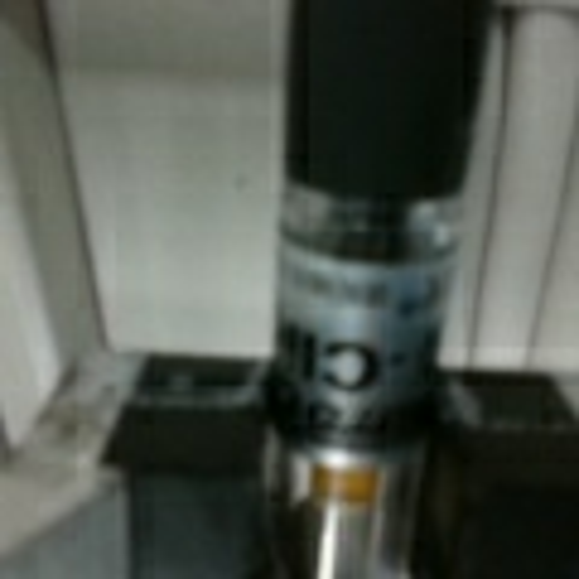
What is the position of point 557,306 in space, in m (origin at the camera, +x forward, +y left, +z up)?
(0.120, -0.040, 0.001)

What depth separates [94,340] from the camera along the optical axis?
153mm

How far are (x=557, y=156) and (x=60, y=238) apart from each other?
87 mm

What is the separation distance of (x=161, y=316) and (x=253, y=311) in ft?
0.065

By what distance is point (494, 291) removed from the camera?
11.9cm

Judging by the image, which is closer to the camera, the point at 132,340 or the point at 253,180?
the point at 253,180

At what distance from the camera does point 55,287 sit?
13.6 cm

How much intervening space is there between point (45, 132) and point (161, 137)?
19mm

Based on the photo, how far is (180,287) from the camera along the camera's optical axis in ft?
0.483

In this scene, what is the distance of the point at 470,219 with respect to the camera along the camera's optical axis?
11.4 cm

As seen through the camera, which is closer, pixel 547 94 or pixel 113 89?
pixel 547 94

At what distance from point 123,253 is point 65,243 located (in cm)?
1.2

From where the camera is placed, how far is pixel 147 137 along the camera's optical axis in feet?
0.433

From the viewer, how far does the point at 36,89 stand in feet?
0.403

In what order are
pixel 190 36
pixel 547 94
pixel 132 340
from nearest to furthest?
pixel 547 94, pixel 190 36, pixel 132 340

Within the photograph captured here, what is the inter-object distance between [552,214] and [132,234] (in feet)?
0.255

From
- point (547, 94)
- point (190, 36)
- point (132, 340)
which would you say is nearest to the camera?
point (547, 94)

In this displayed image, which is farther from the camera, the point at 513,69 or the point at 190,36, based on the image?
the point at 190,36

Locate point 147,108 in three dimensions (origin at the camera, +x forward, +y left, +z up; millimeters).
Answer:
(129, 29, 36)

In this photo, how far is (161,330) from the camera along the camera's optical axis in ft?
0.503

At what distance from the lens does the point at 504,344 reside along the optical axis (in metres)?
0.123

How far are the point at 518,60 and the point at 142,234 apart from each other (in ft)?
0.251

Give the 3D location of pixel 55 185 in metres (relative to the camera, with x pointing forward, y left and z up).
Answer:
(0.132, 0.046, 0.023)
